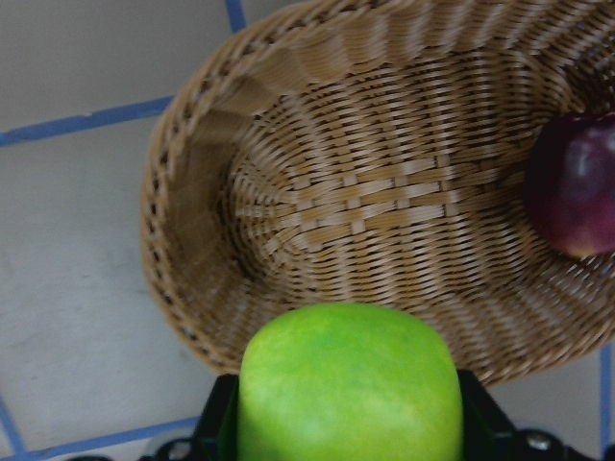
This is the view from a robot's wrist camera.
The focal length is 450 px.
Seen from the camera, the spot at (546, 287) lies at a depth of 32.3 cm.
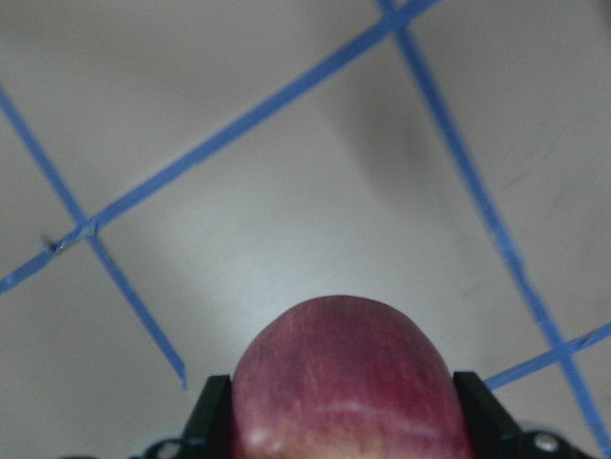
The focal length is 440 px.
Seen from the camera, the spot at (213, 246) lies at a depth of 30.3 cm.
